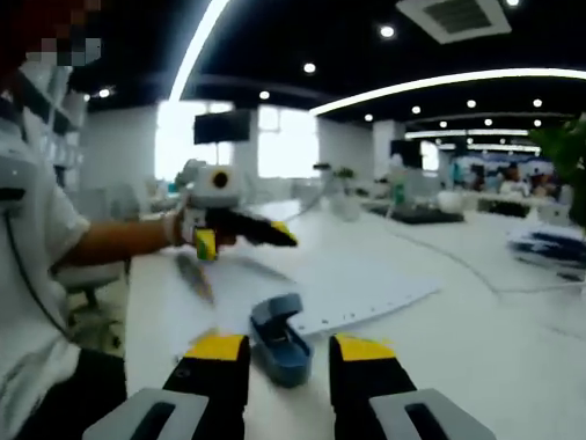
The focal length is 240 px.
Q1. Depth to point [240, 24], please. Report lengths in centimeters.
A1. I'd say 235.7 centimeters.

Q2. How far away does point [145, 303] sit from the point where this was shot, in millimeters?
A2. About 225 millimeters.

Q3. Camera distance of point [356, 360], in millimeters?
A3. Approximately 81 millimeters.

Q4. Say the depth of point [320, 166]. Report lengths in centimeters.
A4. Its depth is about 92.5 centimeters.

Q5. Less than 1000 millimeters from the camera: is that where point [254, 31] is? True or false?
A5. False.

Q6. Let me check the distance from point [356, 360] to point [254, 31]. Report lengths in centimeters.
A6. I get 361.0 centimeters.

